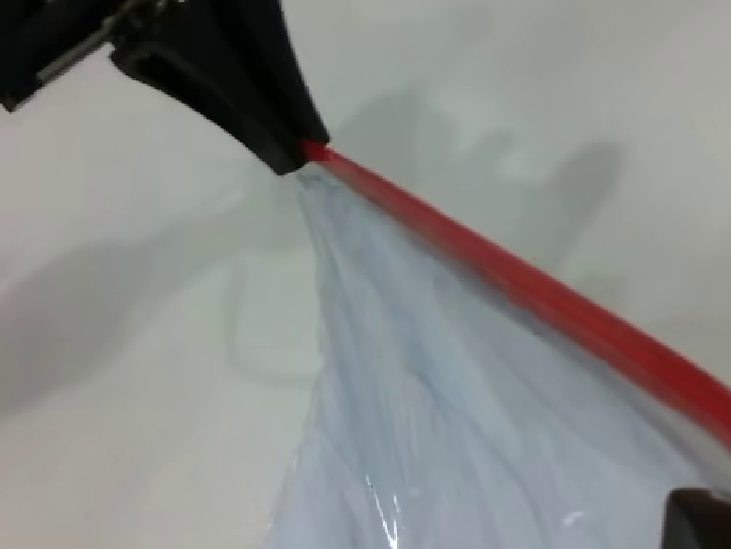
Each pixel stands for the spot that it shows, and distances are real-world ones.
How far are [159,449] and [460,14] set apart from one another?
0.295 m

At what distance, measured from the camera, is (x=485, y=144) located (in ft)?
1.571

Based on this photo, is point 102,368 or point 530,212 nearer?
point 530,212

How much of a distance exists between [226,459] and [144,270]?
16.8 cm

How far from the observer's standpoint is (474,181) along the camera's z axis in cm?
46.8

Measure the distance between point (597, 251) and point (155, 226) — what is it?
303 mm

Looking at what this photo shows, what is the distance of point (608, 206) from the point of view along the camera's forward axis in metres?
0.413

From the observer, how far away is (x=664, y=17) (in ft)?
1.539

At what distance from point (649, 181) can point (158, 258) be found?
301 mm

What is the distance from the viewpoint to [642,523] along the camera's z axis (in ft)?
1.037

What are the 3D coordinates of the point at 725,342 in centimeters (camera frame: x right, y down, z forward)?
(13.3, 2.5, 35.0)

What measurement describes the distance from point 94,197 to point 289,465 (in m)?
0.305

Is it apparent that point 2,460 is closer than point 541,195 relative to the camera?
No

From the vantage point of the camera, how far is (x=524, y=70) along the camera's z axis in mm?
494

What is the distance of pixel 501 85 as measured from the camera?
49.8cm

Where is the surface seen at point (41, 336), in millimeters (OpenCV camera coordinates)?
(-203, 39, 598)

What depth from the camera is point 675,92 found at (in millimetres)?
437

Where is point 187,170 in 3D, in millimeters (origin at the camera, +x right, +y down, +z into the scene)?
(-114, -67, 613)

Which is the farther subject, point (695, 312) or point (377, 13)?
point (377, 13)

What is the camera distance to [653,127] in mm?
431

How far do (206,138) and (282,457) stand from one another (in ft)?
0.864
